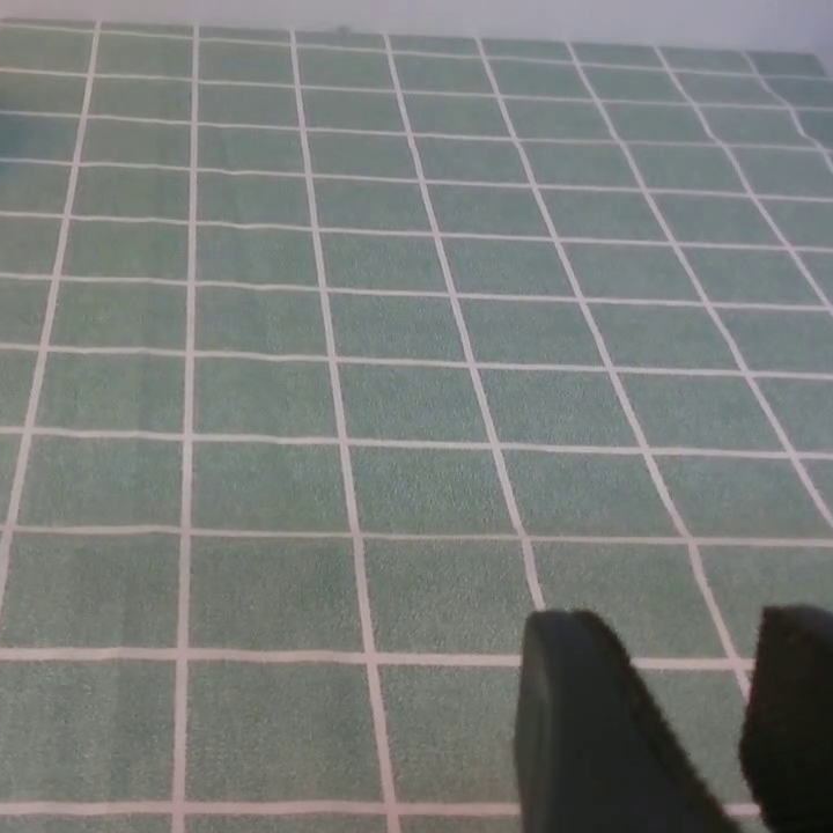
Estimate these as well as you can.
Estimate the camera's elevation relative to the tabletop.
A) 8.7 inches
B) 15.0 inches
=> A
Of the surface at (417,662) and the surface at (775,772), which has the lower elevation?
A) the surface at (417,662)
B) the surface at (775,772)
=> A
